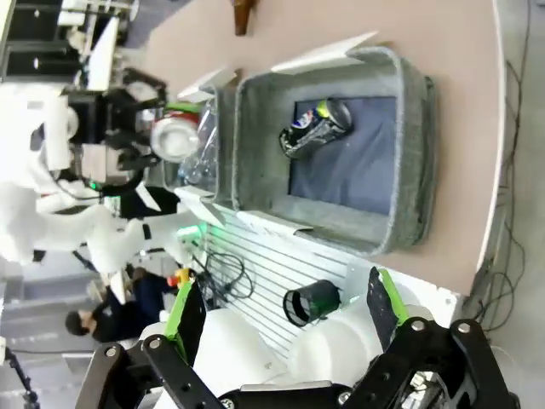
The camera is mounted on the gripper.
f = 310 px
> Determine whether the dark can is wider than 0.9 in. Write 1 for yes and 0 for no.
1
